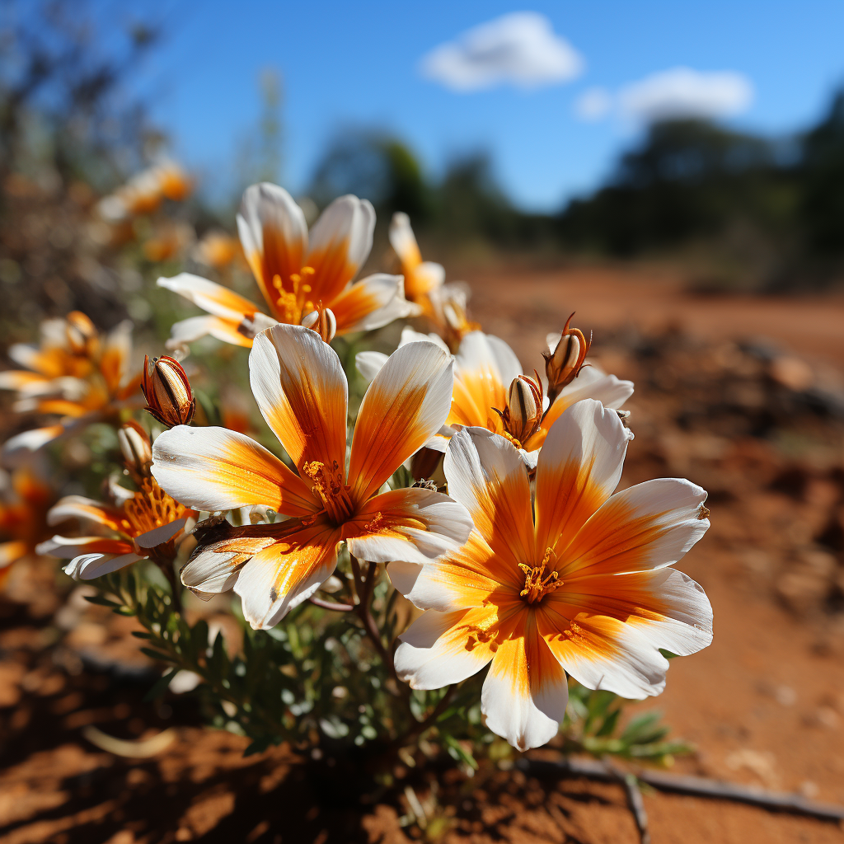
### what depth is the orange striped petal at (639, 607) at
Depth: 14.1 centimeters.

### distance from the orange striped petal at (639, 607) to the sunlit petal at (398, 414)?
5.0 centimeters

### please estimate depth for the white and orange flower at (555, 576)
15.0 centimeters or so.

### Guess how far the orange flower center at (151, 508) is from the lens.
It's roughly 16.5 centimeters from the lens.

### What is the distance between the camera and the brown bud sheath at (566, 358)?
The depth is 15.6 centimeters.

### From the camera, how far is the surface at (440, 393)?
It's roughly 13.9 centimeters from the lens.

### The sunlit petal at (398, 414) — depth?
I'd say 14.5 centimeters.

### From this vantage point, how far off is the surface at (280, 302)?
That's 18.1 centimeters.

